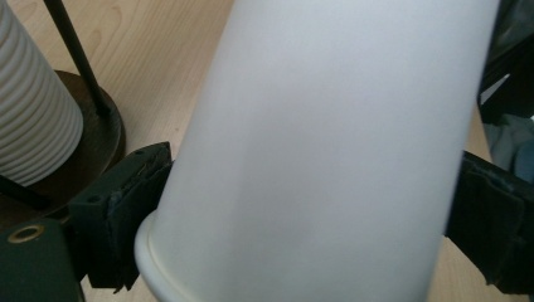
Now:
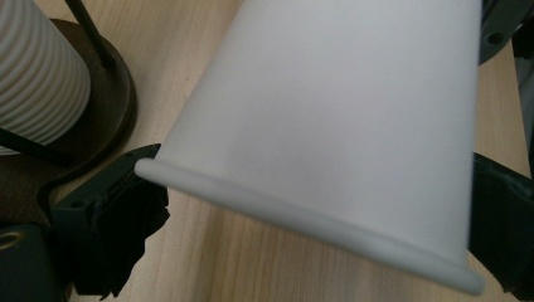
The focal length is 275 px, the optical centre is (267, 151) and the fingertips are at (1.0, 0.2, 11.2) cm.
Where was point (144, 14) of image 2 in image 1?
[143, 70]
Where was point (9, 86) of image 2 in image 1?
[2, 126]
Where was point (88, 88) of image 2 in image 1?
[80, 132]
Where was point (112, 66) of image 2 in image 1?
[106, 114]
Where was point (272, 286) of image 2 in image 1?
out of view
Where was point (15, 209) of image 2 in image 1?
out of view
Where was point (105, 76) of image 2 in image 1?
[97, 123]
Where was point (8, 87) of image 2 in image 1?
[1, 126]
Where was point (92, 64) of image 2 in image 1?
[87, 112]
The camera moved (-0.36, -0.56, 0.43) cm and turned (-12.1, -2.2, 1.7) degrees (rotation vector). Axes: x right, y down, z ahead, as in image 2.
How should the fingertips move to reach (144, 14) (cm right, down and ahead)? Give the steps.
In image 1: (143, 70)
Lens distortion: small
With the camera's turn undone = (143, 70) rotated by (12.1, 2.2, -1.7) degrees = (142, 8)
Disparity in y = 8 − 14 = -6 px, too small to triangulate
Depth ≈ 19.4 cm
Right of the camera ≈ -8.8 cm
Down from the camera ≈ -9.8 cm
Offset = (right, down, depth) − fingertips = (-8.8, -9.8, 19.4) − (1.0, 0.2, 11.2) = (-9.8, -10.0, 8.2) cm
Would closing now pinch that exact spot? no
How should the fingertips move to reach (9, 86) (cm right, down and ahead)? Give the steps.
In image 1: (2, 126)
Lens distortion: small, but there's too little parallax to triangulate reliably
Depth ≈ 11.2 cm
Right of the camera = (x − centre x) × depth ÷ focal length = (9 − 267) × 11.2 ÷ 275 = -10.5 cm
Down from the camera = (y − centre y) × depth ÷ focal length = (86 − 151) × 11.2 ÷ 275 = -2.6 cm
Offset = (right, down, depth) − fingertips = (-10.5, -2.6, 11.2) − (1.0, 0.2, 11.2) = (-11.5, -2.8, 0.0) cm
Would closing now pinch that exact spot? no
